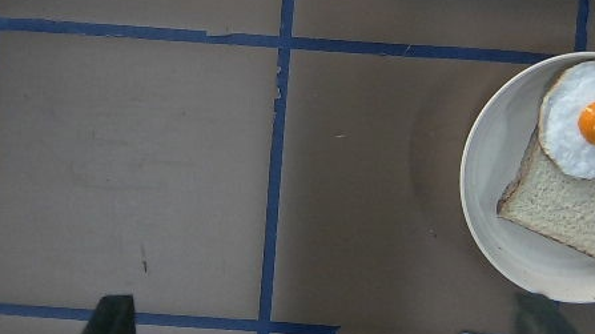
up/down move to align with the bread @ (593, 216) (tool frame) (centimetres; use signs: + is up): -7.9
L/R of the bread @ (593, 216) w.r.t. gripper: right
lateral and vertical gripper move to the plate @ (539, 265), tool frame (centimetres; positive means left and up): -20.8, -12.3
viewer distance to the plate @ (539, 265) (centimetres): 50.3
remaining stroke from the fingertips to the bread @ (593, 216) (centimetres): 32.4
